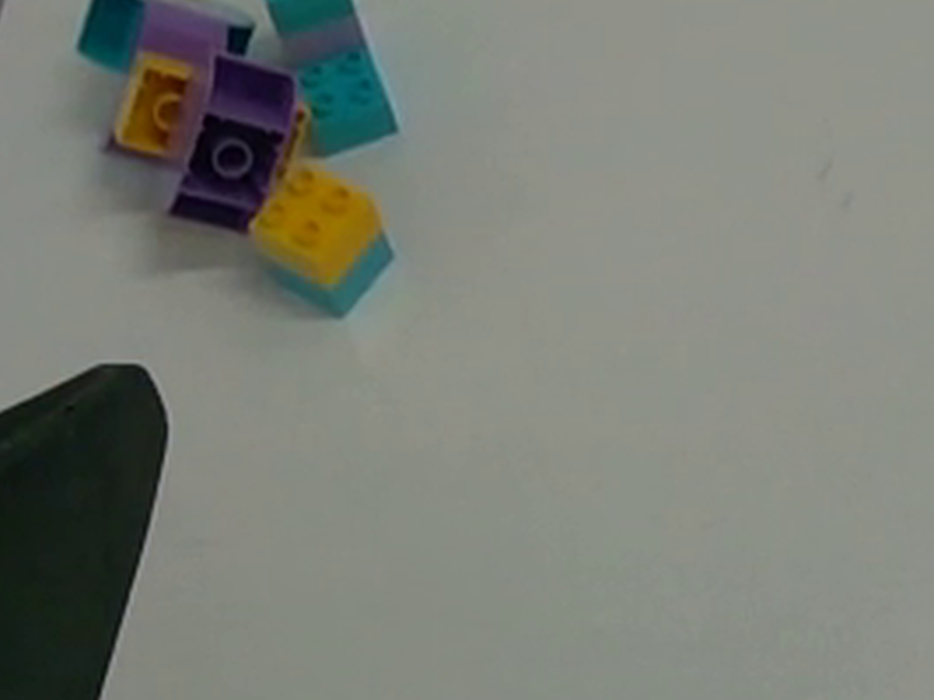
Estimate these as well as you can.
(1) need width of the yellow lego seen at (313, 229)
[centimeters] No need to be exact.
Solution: approx. 4 cm
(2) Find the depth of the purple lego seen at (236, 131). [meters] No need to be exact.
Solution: approx. 0.47 m
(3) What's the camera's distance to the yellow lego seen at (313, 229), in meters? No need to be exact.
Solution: approx. 0.47 m
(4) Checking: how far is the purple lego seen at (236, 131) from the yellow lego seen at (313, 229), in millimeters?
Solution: approx. 44 mm
